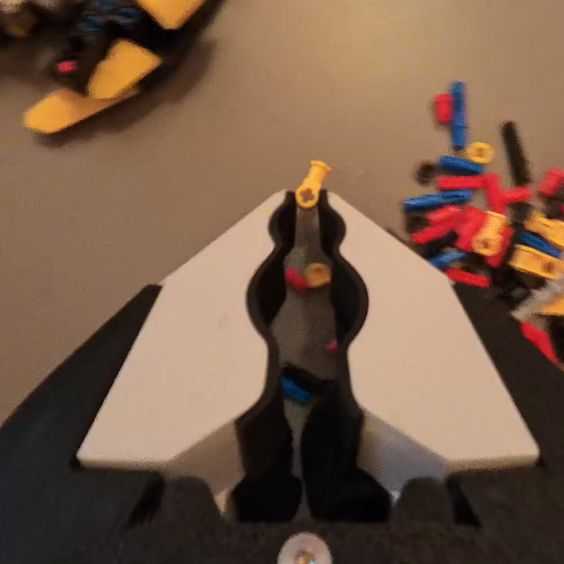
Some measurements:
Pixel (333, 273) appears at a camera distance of 4.2 inches.
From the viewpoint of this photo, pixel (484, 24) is 6.3 inches away.
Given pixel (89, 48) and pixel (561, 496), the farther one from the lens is pixel (89, 48).
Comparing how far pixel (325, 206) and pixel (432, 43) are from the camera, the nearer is pixel (325, 206).
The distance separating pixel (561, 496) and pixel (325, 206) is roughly 3.3 inches.
